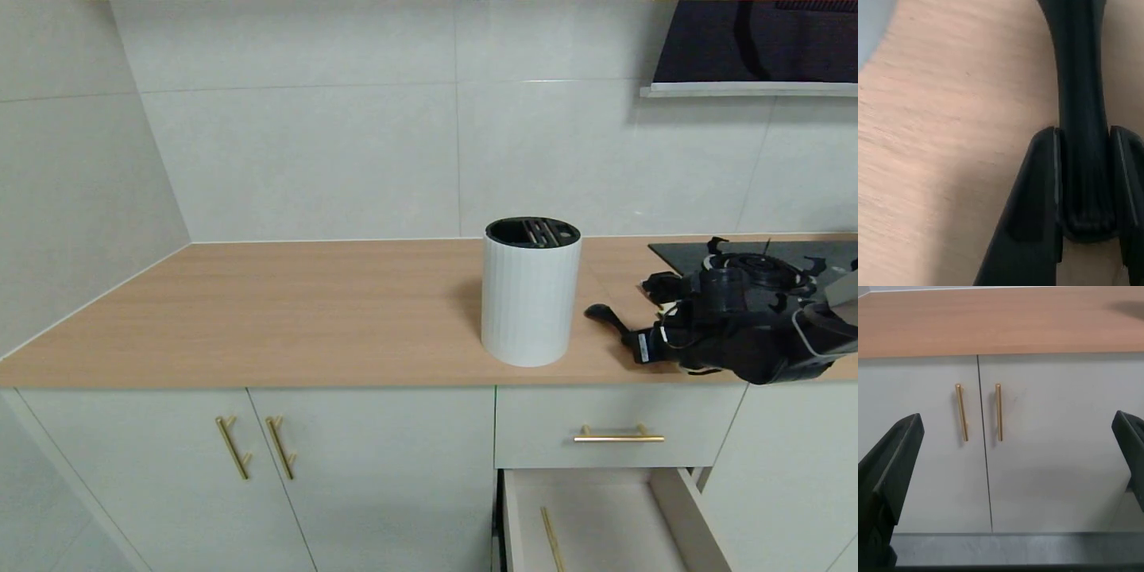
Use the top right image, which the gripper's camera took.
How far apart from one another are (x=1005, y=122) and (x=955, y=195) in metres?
0.038

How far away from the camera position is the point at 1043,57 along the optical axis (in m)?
0.162

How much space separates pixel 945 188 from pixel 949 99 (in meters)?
0.042

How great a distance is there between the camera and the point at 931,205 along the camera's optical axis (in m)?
0.145

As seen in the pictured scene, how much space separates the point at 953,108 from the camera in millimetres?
163

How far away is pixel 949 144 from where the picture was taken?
0.156 metres

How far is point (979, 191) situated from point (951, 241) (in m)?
0.022

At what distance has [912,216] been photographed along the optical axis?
144 mm

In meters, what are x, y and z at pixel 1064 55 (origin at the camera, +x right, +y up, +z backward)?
(0.026, 0.035, -0.136)

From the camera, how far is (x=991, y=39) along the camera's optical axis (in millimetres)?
170

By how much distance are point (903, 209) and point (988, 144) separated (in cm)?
4.3

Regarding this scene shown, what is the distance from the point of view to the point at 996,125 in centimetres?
15.6

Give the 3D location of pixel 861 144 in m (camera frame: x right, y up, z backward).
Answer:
(-0.059, -0.001, -0.161)

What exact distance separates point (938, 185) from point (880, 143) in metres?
0.034

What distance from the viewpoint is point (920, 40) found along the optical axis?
0.577ft

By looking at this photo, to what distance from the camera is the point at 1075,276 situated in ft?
0.406

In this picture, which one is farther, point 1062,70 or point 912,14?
point 912,14

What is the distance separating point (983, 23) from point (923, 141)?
0.065 m

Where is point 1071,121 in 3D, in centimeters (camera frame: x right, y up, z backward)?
(2.7, 0.8, -12.6)
